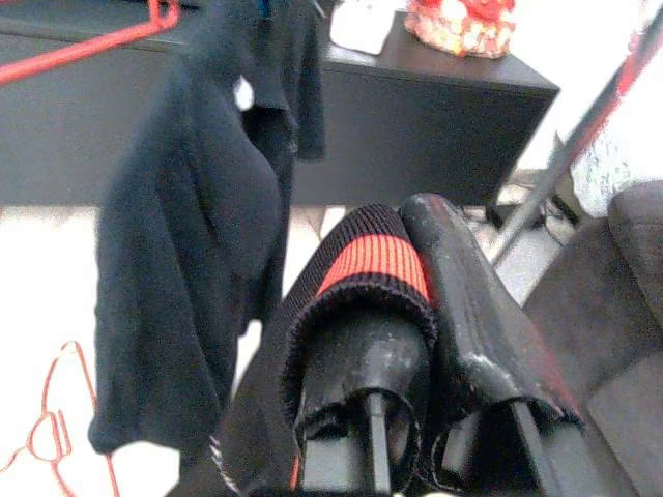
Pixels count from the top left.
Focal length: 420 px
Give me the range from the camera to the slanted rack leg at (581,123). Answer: Roughly 0.49 metres.
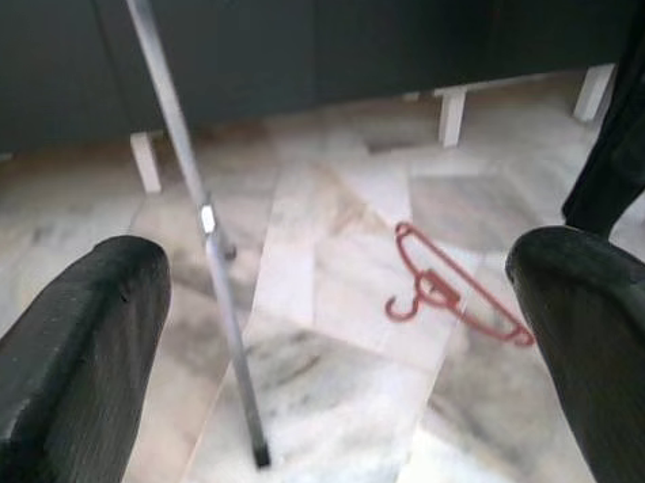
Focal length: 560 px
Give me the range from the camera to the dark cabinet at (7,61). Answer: Roughly 0.88 metres.
